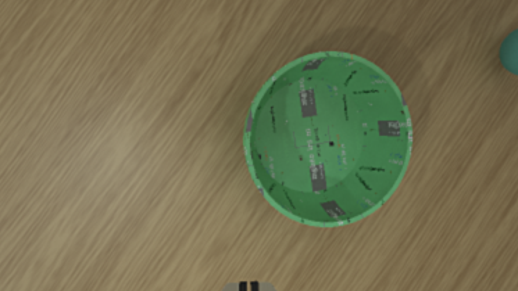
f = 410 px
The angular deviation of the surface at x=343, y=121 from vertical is 90°.
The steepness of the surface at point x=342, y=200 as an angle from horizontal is 71°.
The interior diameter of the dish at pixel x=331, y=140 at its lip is 101 millimeters.
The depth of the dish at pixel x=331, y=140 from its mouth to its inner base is 38 millimeters.
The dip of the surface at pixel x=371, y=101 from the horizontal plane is 68°.
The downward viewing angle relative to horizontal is 77°.
